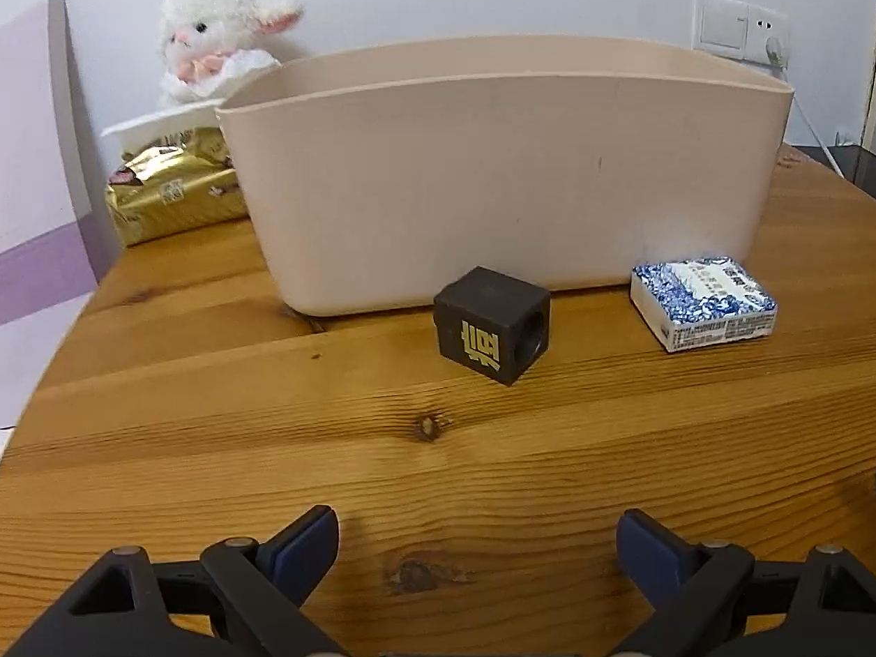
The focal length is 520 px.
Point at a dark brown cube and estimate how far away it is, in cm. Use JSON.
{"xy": [491, 333], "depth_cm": 21.0}
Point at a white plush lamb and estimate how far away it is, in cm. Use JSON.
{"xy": [221, 32], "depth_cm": 36.6}
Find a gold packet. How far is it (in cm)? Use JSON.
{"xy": [164, 197], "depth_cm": 35.0}
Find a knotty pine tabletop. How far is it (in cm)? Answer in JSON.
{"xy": [408, 464], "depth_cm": 19.7}
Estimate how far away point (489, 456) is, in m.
0.198
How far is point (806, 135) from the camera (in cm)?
65.5
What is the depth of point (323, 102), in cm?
17.3
